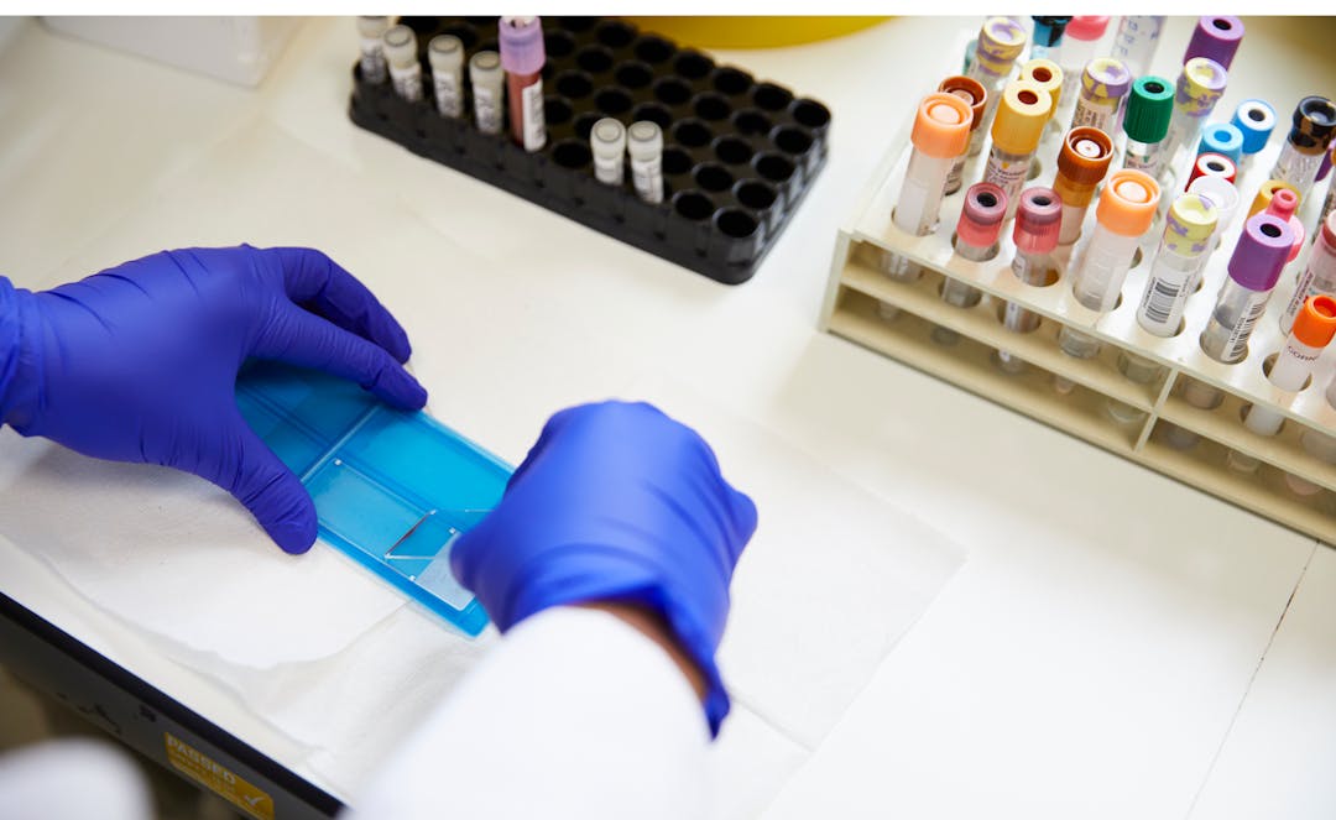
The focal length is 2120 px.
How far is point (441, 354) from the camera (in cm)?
79.9
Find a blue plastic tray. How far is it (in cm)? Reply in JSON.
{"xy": [379, 480], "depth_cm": 75.9}
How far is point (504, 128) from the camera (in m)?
0.853
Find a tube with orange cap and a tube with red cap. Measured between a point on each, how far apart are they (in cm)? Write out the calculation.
Tube with orange cap: at (929, 168), depth ≈ 74.4 cm
Tube with red cap: at (1032, 260), depth ≈ 74.9 cm
Gap in the image plane ≈ 4.9 cm
Depth gap = 74.9 - 74.4 = 0.5 cm
Total distance = √(gap in the image plane² + depth gap²) = √(4.9² + 0.5²) = 4.9 cm
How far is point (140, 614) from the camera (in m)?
0.721
